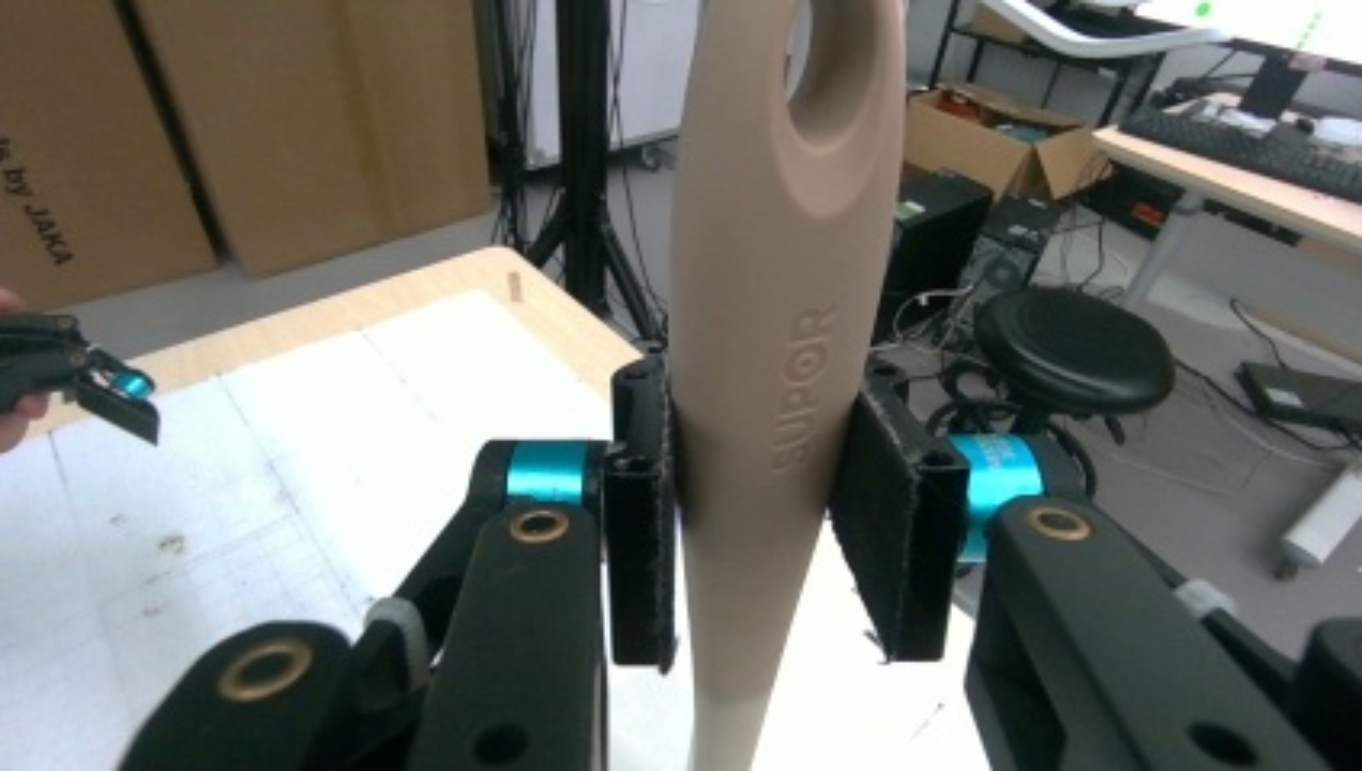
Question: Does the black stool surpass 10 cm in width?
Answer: yep

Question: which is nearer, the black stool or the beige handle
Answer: the beige handle

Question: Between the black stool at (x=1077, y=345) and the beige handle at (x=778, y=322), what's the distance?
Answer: 121.1 cm

